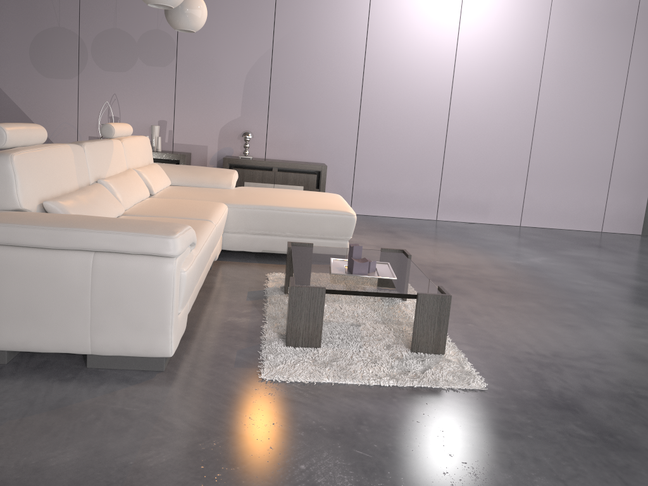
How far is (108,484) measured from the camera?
1447mm

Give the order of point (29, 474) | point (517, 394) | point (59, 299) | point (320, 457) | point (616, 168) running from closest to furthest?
point (29, 474), point (320, 457), point (59, 299), point (517, 394), point (616, 168)

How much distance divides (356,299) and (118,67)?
163 inches

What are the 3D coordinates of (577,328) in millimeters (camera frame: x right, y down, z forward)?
(1363, 610, 3015)

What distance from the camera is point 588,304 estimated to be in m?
3.50

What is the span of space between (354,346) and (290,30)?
4354mm

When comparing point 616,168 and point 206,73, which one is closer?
point 206,73

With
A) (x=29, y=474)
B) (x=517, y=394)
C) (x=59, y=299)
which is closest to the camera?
(x=29, y=474)

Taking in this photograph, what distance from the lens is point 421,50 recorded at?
611 centimetres

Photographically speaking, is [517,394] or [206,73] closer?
[517,394]

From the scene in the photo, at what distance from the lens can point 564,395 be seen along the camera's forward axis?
219cm

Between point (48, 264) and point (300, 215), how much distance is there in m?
2.04

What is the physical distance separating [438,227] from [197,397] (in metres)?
4.39

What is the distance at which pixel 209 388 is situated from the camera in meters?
2.00

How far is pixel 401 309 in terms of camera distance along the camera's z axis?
119 inches

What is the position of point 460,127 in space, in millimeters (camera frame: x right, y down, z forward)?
(1528, -984, 6281)

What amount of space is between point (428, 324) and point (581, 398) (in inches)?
25.5

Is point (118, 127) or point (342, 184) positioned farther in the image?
point (342, 184)

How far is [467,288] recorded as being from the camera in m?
3.64

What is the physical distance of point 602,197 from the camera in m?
6.55

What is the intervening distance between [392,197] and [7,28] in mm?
4406

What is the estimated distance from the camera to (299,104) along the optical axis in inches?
240

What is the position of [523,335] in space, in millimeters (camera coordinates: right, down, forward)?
(1009, 607, 2842)
